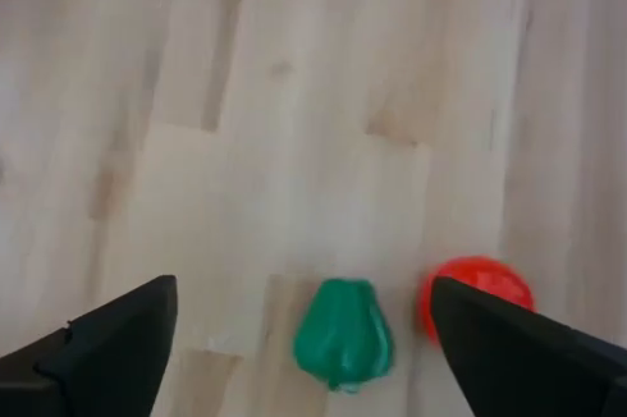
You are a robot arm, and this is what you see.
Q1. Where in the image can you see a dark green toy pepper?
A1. (343,331)

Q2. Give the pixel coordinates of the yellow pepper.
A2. I can't see the yellow pepper here.

